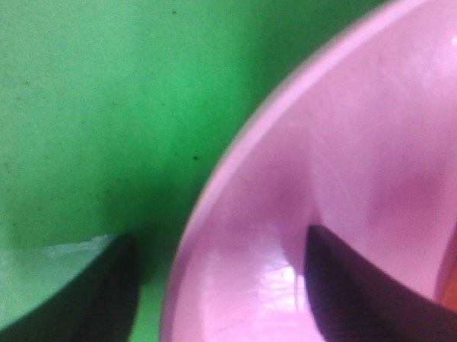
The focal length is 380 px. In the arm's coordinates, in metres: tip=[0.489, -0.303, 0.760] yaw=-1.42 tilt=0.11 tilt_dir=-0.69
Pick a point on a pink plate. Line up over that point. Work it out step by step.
Pink plate: at (334, 143)
Spot straight below the gripper: (215, 258)
Offset right in the picture ≈ 0.034 m
Offset up in the picture ≈ 0.038 m
Picture right, in the arm's axes = (cos(yaw), sin(yaw)) = (cos(-1.42), sin(-1.42)) = (0.150, -0.989)
Picture up, in the arm's axes = (-sin(yaw), cos(yaw)) = (0.989, 0.150)
Move = offset right × picture right + offset up × picture up = 0.034 × (0.150, -0.989) + 0.038 × (0.989, 0.150) = (0.043, -0.028) m
Target = tip + move = (0.489, -0.303) + (0.043, -0.028) = (0.532, -0.331) m
Length of the move = √(0.043² + (-0.028)²) = 0.051 m
Lined up to begin with (within 0.02 m)? 0.051 ≥ 0.02, so no
